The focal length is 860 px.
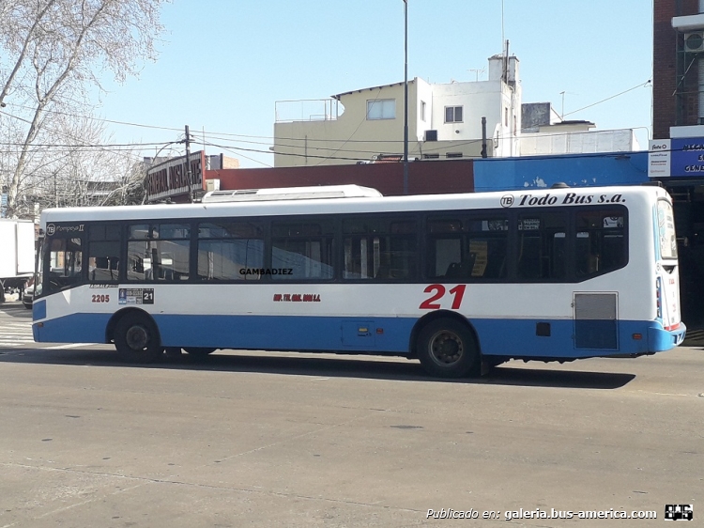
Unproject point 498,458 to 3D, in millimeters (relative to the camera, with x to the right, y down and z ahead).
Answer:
(1373, 1812, 8016)

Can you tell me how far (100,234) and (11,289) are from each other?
27408 mm

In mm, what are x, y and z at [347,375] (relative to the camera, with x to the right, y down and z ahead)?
(-71, 1859, 14336)

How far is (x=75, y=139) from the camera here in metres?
48.5

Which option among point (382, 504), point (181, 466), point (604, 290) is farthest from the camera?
point (604, 290)

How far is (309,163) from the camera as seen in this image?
183 ft

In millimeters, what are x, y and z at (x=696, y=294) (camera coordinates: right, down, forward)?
(10753, 951, 26734)

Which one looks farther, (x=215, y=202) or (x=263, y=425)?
(x=215, y=202)

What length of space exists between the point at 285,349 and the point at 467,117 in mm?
43759

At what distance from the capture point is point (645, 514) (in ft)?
20.2

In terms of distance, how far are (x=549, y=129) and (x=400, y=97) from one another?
458 inches

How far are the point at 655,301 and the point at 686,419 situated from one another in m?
2.70

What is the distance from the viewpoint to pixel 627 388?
41.0 ft

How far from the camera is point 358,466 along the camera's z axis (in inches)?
305

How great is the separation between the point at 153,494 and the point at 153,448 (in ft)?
5.83

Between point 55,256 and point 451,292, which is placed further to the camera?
point 55,256

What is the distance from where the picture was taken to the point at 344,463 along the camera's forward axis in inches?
310

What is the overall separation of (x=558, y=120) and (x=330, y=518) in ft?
216

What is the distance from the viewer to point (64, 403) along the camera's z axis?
11.6 meters

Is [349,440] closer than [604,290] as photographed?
Yes

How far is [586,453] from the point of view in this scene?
8164 mm

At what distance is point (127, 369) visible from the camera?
15289 mm

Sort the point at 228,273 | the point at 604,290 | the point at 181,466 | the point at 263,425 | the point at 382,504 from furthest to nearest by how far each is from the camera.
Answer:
the point at 228,273 > the point at 604,290 > the point at 263,425 > the point at 181,466 > the point at 382,504
